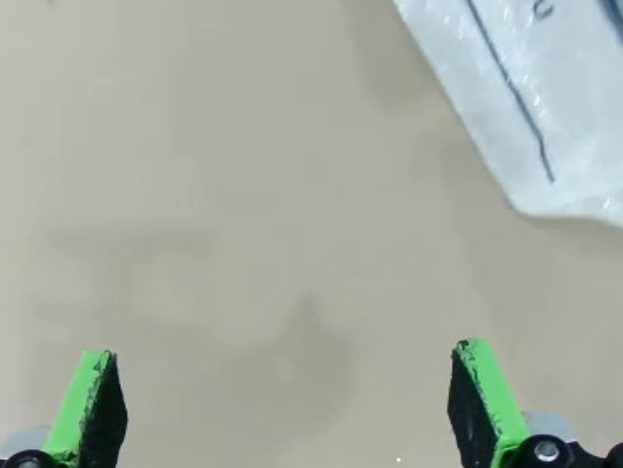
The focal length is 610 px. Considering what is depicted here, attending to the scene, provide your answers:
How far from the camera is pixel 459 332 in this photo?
0.34 metres

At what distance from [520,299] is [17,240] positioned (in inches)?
11.64

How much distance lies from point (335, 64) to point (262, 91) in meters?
0.04

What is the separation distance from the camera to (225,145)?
1.095ft

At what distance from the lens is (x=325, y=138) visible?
337 mm

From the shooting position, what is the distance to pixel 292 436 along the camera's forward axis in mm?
332

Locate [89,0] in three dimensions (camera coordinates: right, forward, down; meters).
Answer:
(-0.133, 0.331, -0.141)

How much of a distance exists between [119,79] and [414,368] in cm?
23.6

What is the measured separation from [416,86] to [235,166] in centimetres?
11.4

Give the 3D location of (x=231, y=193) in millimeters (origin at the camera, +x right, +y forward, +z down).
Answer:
(-44, 333, -22)

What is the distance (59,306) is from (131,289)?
45 mm

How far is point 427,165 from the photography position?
34.0 cm

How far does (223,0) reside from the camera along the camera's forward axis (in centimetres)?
33.6

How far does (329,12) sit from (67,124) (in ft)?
0.55

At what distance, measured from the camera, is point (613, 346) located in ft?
1.13

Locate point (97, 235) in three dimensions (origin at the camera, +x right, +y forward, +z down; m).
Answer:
(-0.120, 0.328, 0.001)

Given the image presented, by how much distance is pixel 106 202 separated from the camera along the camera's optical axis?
1.080ft

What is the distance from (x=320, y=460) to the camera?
1.090 feet
